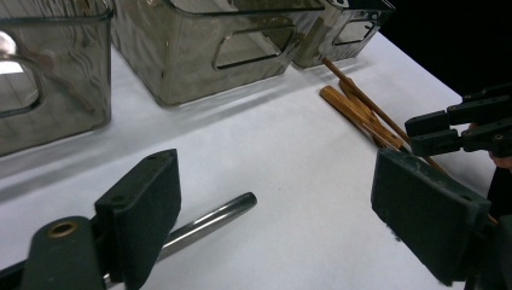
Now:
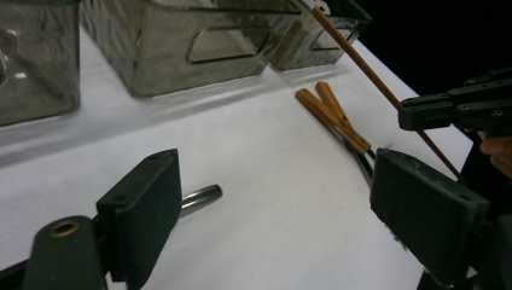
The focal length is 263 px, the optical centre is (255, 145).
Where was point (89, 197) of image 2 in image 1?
hidden
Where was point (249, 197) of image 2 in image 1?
[283, 203]
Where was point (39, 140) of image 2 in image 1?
[75, 157]
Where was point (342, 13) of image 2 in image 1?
[362, 5]
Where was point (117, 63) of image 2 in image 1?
[143, 73]
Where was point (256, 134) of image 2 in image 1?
[284, 137]
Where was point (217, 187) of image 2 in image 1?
[252, 195]
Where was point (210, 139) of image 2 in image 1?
[239, 145]
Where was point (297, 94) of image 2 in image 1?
[321, 92]
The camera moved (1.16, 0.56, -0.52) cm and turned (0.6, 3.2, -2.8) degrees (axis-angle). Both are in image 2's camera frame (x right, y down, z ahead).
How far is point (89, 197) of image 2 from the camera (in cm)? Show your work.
Match in image 1: hidden, so can't triangulate
Depth by eye ≈ 14.4 cm
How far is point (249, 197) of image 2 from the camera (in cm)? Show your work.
Match in image 1: (283, 203)
Lens distortion: small
Corrected for the turn = (283, 203) rotated by (-0.6, -3.2, 2.8) degrees = (265, 207)
Disparity in x = 265 − 249 = 16 px
Pixels from centre = 265 − 255 = 10 px
Depth = (focal length × move right − pixels from centre × move ahead) ÷ disparity = (263 × 1.16 − 10 × (-0.52)) ÷ 16 = (305.08 − (-5.2)) ÷ 16 = 310.28 ÷ 16 = 19.4 cm
